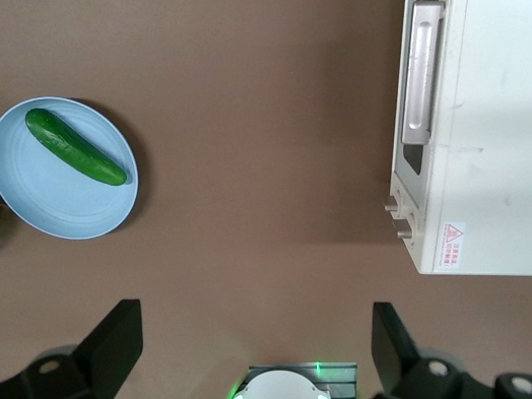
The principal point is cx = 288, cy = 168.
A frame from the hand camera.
Assuming the axes x right, y down, z forward, what is the location of the small white sticker in cm relative to the camera?
(17.1, 6.5, 40.2)
Along the camera's axes (x right, y down, z forward), how many cm is the silver bar handle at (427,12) from the gripper's fingertips in x, in y, and in z? Make each value positive if it lies on that axis's positive side of the fingertips.
(13.6, -19.5, 19.9)
